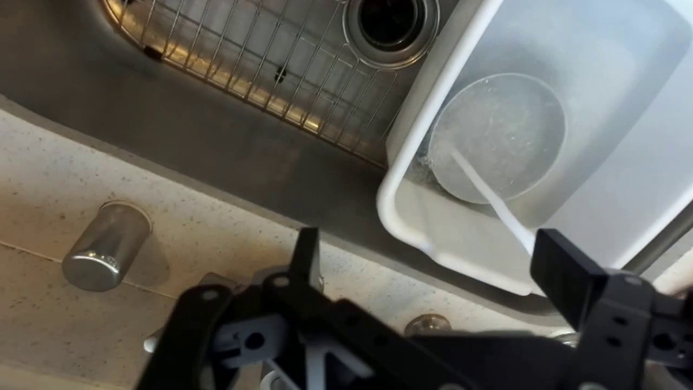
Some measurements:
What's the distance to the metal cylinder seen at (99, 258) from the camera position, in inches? 11.5 inches.
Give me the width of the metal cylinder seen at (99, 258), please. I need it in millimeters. My estimate is 43 millimeters.
